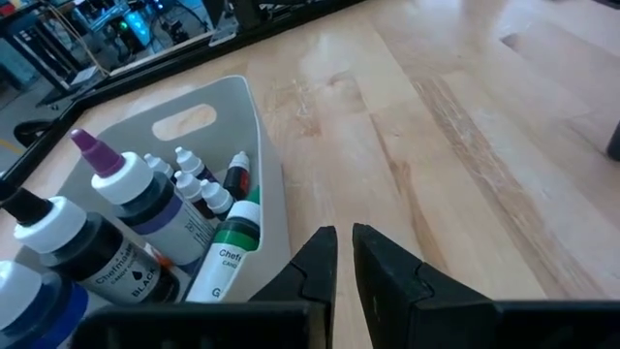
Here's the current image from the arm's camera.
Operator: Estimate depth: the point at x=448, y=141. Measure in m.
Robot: 0.235
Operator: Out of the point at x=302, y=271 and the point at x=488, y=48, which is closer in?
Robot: point at x=302, y=271
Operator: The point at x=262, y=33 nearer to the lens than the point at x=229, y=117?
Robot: no
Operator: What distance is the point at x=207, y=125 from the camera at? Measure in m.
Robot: 0.265
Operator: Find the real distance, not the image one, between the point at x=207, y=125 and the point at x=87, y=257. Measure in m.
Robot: 0.138
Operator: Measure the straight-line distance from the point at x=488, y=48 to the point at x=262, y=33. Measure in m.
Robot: 0.357
